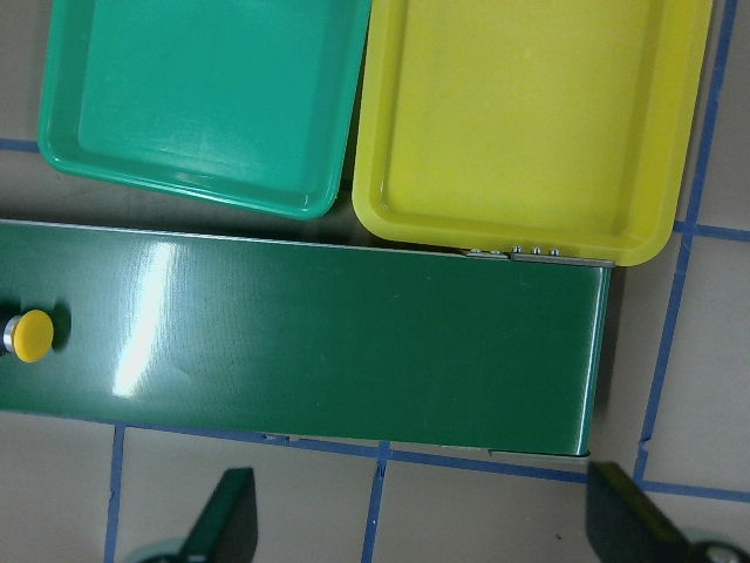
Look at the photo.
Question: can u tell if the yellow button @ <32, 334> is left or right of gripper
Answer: In this image, the yellow button @ <32, 334> sits on the gripper's left.

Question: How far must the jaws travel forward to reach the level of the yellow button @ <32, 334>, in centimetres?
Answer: The forward distance from the fingertips along the approach axis to the yellow button @ <32, 334> is 24.6 centimetres.

